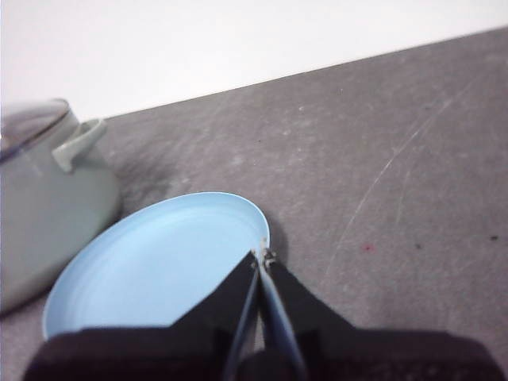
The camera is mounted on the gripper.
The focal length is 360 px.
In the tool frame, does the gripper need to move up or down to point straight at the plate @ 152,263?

Down

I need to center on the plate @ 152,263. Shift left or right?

Left

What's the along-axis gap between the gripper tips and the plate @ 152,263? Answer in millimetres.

177 millimetres

